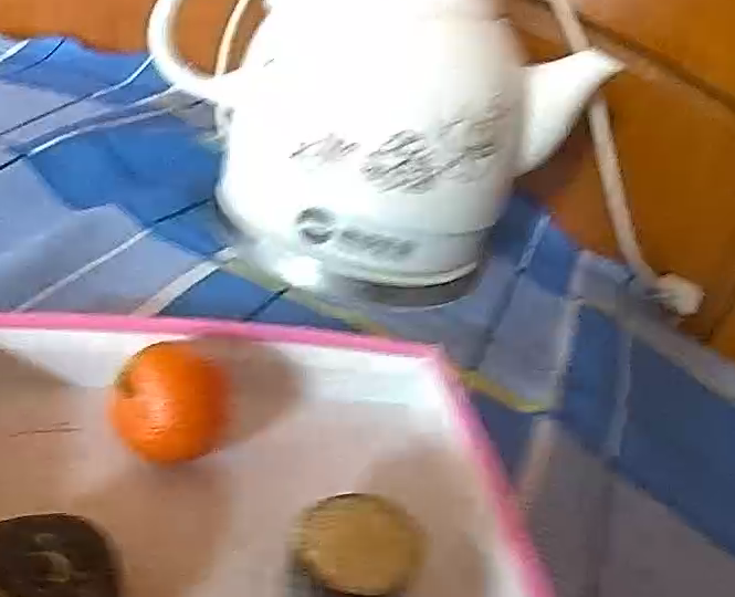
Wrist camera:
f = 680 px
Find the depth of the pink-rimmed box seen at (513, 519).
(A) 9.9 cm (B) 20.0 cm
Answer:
(B)
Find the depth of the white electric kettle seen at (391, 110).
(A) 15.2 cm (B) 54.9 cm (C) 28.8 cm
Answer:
(C)
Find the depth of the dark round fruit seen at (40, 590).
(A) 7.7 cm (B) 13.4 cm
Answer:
(B)
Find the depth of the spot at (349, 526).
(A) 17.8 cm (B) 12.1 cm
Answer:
(A)
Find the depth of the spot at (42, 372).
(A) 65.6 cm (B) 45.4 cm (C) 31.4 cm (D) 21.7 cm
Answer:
(D)
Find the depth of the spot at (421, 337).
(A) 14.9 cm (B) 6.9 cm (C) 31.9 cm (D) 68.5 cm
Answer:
(C)
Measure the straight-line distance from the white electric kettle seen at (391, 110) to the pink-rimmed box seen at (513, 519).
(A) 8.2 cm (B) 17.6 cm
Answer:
(B)
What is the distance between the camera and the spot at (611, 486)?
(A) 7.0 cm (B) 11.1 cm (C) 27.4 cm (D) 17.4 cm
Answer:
(C)
